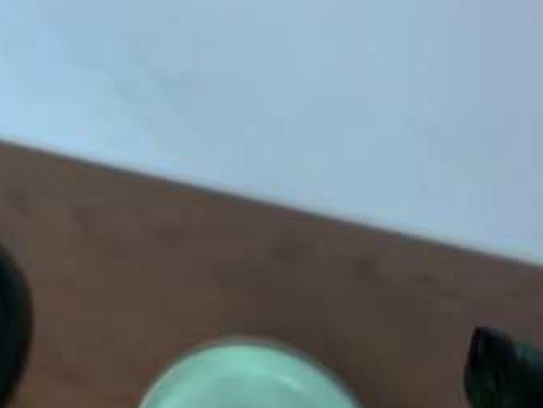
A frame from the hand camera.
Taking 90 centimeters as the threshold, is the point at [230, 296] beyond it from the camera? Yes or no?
no
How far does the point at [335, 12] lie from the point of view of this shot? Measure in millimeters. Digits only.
541
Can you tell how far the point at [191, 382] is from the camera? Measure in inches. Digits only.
17.5
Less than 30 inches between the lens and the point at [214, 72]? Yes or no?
yes
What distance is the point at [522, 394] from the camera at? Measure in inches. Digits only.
3.4
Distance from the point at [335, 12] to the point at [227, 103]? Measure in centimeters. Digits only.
15.4
